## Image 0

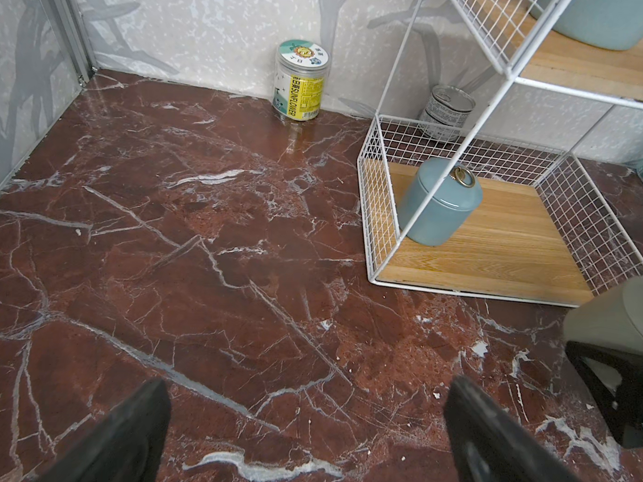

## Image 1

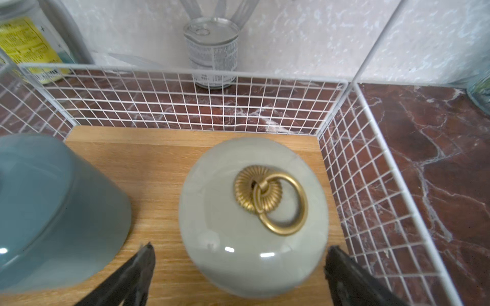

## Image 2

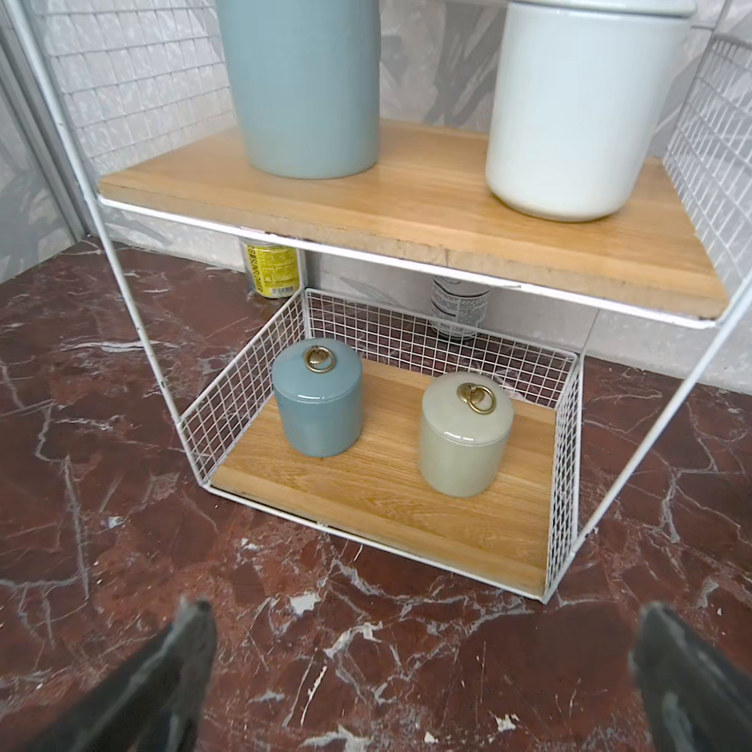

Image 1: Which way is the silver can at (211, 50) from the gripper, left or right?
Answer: left
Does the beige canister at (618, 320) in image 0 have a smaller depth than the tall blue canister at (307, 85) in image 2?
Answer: nope
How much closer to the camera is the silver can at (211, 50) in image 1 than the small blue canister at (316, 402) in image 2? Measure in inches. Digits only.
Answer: 4.9
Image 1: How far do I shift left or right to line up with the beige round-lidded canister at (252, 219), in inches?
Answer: right 0.2
